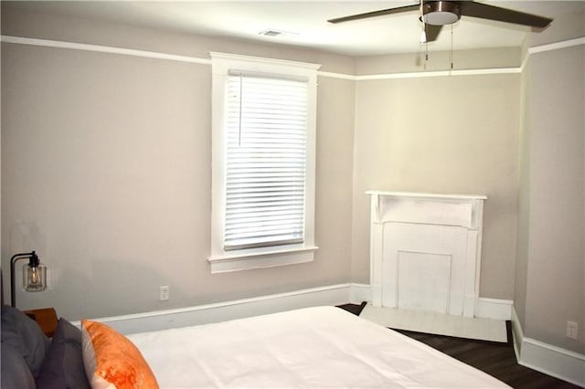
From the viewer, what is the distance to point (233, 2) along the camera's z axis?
343 cm

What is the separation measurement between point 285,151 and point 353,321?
2.16m

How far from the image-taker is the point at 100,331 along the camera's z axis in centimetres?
211

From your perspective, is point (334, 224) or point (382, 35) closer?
point (382, 35)

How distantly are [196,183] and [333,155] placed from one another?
4.89 ft

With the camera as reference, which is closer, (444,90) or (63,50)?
(63,50)

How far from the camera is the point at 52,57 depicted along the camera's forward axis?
12.2ft

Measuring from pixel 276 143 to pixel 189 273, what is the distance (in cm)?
143

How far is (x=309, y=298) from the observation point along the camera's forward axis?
5039mm

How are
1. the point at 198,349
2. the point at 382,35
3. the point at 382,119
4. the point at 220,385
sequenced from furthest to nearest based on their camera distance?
the point at 382,119 → the point at 382,35 → the point at 198,349 → the point at 220,385

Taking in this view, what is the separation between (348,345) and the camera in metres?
2.62

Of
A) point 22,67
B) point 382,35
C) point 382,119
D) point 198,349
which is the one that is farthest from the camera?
point 382,119

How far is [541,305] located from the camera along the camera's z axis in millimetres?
3715

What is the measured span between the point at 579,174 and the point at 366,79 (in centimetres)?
233

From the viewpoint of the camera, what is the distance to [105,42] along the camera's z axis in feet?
12.8

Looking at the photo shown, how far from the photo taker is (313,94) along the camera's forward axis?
485 centimetres

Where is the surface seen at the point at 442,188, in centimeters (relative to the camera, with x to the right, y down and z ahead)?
(149, -6, 493)

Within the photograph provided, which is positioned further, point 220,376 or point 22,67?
point 22,67

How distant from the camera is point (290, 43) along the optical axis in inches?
180

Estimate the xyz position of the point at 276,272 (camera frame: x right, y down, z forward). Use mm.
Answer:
(-156, 763, 4852)

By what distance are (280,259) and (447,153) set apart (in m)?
1.95

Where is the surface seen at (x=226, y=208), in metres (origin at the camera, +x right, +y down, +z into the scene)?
(-0.60, 0.13, 4.49)

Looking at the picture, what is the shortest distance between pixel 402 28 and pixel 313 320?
2473 millimetres
